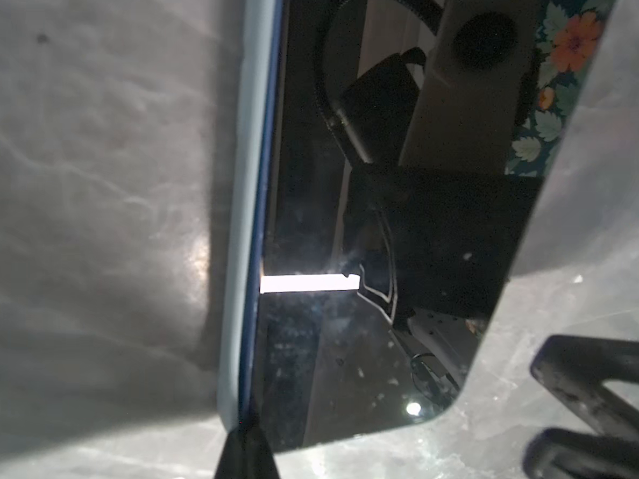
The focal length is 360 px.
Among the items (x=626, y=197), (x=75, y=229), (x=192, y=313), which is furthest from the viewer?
(x=626, y=197)

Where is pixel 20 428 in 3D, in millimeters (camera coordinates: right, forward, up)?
(-65, 67, -39)

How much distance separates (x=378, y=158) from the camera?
0.088 meters

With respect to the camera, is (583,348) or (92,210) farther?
(583,348)

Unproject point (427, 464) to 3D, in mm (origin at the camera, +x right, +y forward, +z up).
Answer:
(49, 183, -100)

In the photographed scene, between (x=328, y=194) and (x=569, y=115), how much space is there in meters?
0.079

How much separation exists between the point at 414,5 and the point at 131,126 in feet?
0.193

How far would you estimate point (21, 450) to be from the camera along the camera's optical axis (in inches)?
2.71

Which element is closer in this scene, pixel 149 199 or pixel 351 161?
pixel 149 199

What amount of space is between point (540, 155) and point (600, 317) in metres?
0.124

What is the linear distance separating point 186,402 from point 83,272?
4.5 cm

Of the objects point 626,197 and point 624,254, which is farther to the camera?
point 624,254

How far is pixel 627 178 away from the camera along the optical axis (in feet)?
0.506

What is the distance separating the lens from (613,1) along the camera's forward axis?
4.18 inches

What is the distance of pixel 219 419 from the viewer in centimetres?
9.8

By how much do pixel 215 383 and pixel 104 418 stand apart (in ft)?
0.091

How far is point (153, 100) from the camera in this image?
0.186ft

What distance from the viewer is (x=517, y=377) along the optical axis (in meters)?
0.188

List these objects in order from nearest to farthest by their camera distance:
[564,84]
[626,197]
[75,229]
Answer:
[75,229] → [564,84] → [626,197]

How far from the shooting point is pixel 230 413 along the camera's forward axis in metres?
0.088

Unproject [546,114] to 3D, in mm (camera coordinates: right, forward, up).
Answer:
(59, 111, 31)

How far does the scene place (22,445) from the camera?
0.068 metres

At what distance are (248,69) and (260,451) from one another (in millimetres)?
74
